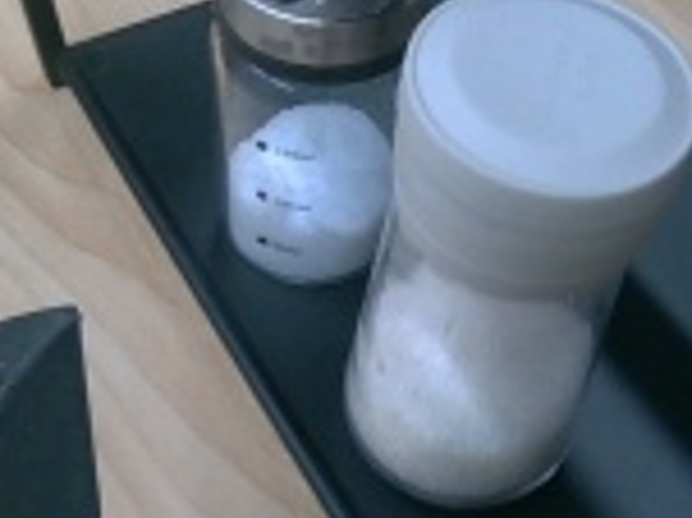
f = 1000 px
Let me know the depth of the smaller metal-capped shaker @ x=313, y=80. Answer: About 25.4cm
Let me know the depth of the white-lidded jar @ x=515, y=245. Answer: About 18.5cm
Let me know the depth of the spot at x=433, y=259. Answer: About 20.3cm
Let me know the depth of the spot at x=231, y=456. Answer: About 29.9cm
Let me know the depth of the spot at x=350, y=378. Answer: About 27.3cm
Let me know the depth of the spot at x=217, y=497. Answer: About 29.2cm
